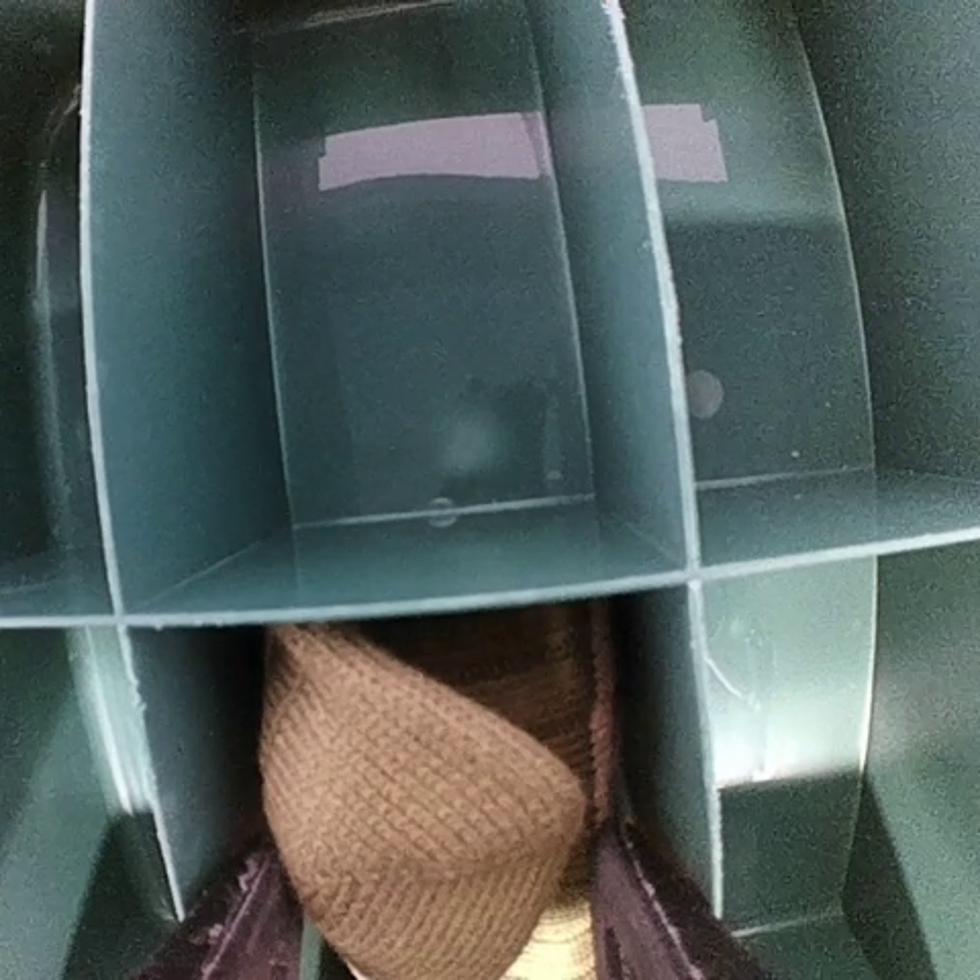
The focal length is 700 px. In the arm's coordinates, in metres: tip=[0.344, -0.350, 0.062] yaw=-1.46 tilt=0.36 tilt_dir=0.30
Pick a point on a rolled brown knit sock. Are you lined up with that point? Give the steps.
Rolled brown knit sock: pixel (417, 807)
Where the gripper would land: (444, 857)
Gap right in the image ~ -0.002 m
Gap up in the image ~ 0.017 m
Image right, in the arm's axes = (cos(yaw), sin(yaw)) = (cos(-1.46), sin(-1.46)) = (0.111, -0.994)
Image up, in the arm's axes = (-sin(yaw), cos(yaw)) = (0.994, 0.111)
Move = gap right * image right + gap up * image up = -0.002 * (0.111, -0.994) + 0.017 * (0.994, 0.111) = (0.017, 0.004) m
Target = tip + move = (0.344, -0.350) + (0.017, 0.004) = (0.361, -0.346) m
Distance to move = sqrt(0.017**2 + 0.004**2) = 0.017 m
Lined up (within 0.02 m)? 0.017 < 0.02, so yes
